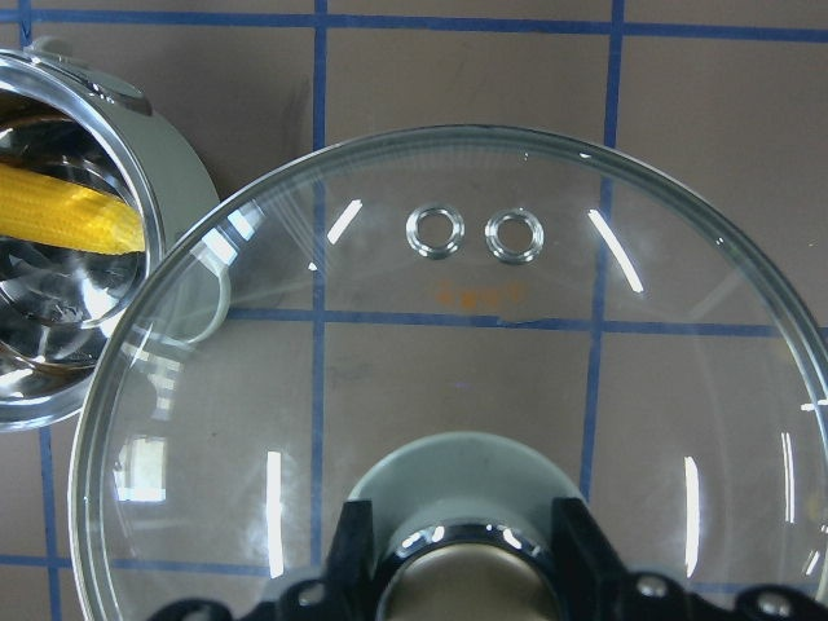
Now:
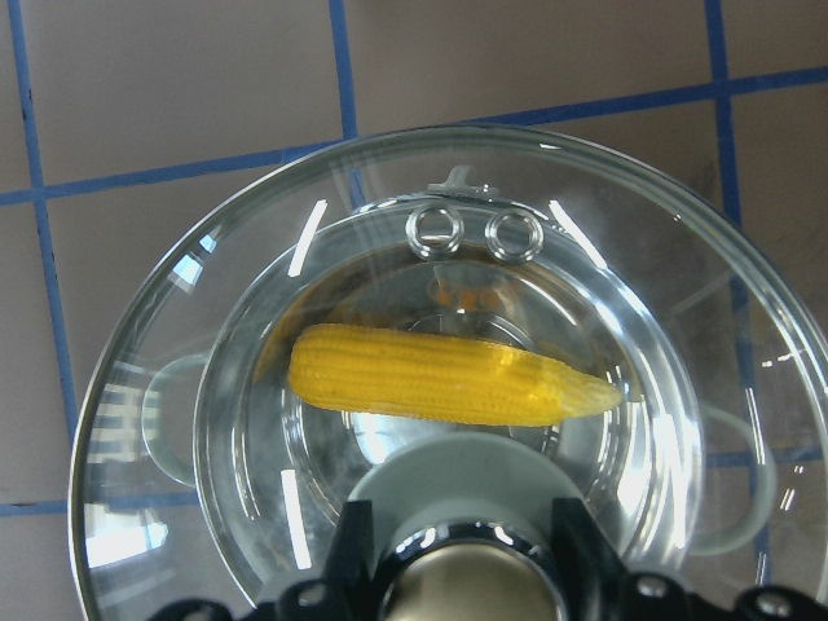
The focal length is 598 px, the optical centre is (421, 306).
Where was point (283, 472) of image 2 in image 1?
out of view
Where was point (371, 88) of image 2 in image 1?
out of view
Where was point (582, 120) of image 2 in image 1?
[211, 29]
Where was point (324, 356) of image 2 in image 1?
out of view
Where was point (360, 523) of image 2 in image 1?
on the gripper
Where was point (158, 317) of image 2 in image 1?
out of view
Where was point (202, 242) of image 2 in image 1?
out of view
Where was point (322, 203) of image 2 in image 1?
out of view
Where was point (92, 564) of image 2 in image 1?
out of view
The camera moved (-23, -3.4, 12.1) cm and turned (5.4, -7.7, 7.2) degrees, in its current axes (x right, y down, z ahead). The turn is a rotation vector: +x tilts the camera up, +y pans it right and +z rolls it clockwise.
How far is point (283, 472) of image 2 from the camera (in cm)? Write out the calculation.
Match in image 1: out of view, so can't triangulate
Depth ~ 25.3 cm
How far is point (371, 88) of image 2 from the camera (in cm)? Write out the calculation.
Match in image 1: out of view, so can't triangulate
Depth ~ 41.0 cm
